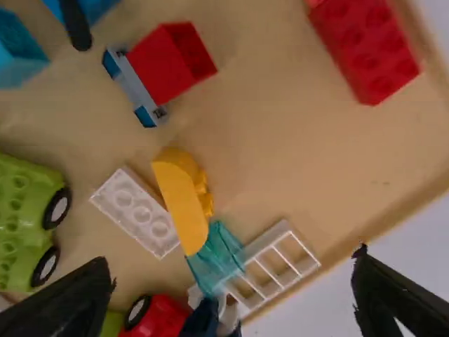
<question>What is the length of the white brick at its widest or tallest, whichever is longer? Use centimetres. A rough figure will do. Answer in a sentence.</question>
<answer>It comes to about 6 cm.</answer>
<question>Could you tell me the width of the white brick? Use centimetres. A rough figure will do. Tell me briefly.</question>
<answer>Around 3 cm across.</answer>
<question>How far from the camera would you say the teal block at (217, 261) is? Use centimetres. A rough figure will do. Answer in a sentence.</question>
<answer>I'd say 19 cm.</answer>
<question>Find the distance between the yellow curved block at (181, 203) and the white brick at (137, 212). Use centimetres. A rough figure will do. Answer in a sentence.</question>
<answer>I'd say 4 cm.</answer>
